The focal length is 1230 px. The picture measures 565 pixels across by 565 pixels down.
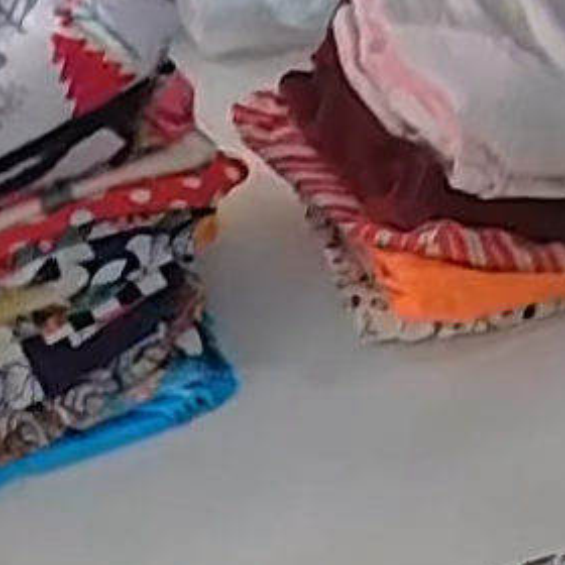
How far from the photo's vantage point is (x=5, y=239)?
1.698 ft

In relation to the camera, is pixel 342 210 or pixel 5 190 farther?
pixel 342 210

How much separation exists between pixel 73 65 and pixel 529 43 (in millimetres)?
214

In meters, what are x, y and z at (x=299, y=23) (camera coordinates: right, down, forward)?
(0.012, -0.178, 0.864)

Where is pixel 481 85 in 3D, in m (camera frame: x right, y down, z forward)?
(0.090, -0.089, 0.562)

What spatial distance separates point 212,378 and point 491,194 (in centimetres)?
15.9

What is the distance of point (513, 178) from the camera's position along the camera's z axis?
58.1 centimetres

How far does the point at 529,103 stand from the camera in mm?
564

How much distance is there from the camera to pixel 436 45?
23.58 inches

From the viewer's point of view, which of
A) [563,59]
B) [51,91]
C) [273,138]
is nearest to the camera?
[51,91]

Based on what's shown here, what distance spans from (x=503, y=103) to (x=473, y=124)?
0.02m

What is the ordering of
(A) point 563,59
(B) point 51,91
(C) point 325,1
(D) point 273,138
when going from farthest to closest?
(C) point 325,1, (D) point 273,138, (A) point 563,59, (B) point 51,91

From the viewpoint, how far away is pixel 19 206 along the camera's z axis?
20.52 inches

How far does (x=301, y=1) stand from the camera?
85.4 cm

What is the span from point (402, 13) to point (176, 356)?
207 mm

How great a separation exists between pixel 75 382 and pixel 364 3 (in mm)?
266

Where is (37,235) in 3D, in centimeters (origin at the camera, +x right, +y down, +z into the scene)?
(-10.3, -1.9, 52.2)

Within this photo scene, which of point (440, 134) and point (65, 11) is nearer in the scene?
point (65, 11)

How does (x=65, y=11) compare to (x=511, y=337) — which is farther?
(x=511, y=337)

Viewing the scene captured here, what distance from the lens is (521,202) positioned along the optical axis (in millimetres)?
589

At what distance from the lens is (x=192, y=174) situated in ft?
1.85

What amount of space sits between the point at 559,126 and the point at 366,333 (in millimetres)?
135

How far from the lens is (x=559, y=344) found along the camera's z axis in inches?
24.04
